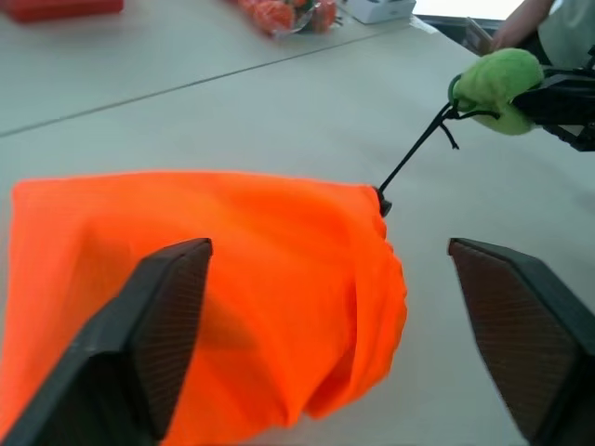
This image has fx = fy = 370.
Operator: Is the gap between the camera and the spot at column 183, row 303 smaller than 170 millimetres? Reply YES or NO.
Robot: YES.
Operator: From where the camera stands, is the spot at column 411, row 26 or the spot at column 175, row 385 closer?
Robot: The spot at column 175, row 385.
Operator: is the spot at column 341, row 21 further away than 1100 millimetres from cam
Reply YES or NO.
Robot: NO.
